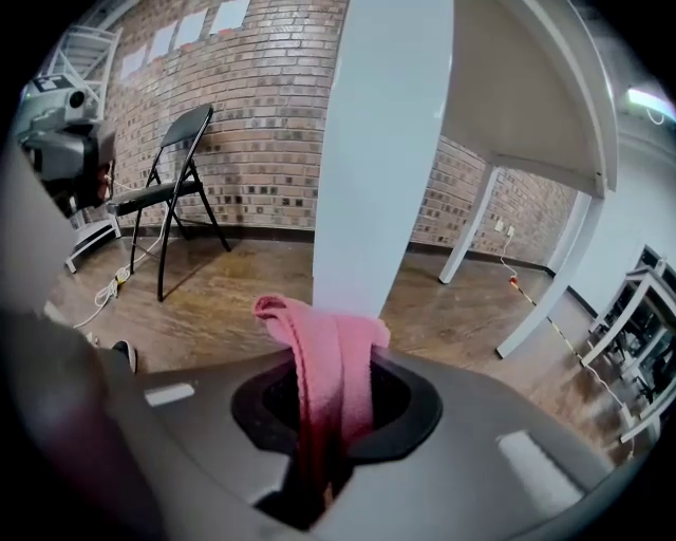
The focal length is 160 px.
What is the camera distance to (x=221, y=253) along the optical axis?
78.2 centimetres

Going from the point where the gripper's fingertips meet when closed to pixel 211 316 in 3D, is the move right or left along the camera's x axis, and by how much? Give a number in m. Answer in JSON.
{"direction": "left", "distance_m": 0.447}

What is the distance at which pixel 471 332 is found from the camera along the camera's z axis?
1.804 ft

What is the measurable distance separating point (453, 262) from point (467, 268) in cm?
49.7

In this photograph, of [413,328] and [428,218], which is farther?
[428,218]

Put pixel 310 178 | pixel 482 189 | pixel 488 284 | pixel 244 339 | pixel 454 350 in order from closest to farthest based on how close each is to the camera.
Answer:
pixel 244 339, pixel 454 350, pixel 482 189, pixel 310 178, pixel 488 284

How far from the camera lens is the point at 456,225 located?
1.058 meters

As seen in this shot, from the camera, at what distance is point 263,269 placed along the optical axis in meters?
0.718

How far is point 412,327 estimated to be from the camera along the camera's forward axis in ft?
1.828

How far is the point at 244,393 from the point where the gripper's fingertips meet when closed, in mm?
71

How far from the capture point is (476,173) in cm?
84.0

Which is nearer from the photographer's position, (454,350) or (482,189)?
(454,350)

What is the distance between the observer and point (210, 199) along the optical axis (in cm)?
78.6

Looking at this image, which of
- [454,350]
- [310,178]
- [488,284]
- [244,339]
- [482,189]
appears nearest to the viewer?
[244,339]

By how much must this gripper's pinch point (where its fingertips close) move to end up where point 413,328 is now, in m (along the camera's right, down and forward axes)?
(0.277, 0.185, 0.447)

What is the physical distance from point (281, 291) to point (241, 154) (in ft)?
2.565

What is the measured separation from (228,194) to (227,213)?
0.403ft

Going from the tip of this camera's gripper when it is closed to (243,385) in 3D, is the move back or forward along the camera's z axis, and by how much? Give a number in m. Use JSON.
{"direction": "back", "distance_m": 0.062}

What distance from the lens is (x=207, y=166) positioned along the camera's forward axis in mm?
677

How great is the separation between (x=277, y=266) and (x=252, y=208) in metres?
0.429

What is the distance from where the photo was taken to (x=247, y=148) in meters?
0.675

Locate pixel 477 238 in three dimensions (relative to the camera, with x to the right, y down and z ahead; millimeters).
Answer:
(1190, -238, 1139)

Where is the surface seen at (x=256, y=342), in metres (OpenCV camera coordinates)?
(-0.258, 0.232, 0.416)

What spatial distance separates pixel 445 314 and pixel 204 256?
1.272m

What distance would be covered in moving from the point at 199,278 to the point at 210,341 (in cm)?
37.1

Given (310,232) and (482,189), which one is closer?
(482,189)

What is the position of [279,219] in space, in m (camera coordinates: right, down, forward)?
(-0.387, -0.284, 0.921)
